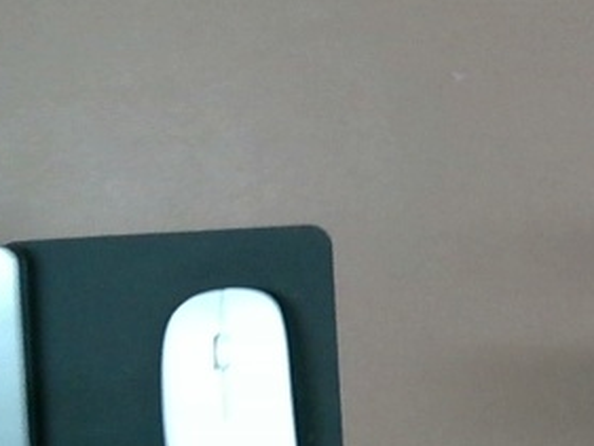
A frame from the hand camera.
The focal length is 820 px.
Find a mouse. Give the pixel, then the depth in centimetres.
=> <229, 411>, 39.1 cm
